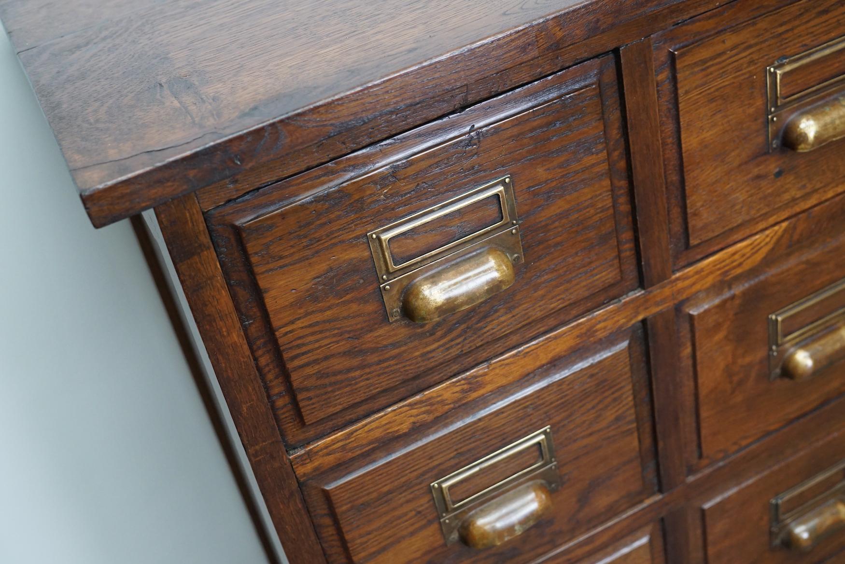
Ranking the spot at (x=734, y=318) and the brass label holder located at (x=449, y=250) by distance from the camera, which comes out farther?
the spot at (x=734, y=318)
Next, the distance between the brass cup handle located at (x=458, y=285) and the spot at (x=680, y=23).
7.2 inches
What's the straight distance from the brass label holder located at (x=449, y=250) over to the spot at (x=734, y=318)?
8.5 inches
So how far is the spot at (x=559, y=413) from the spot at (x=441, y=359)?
3.9 inches
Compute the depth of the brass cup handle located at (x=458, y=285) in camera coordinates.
27.8 inches
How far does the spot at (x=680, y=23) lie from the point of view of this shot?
27.8 inches
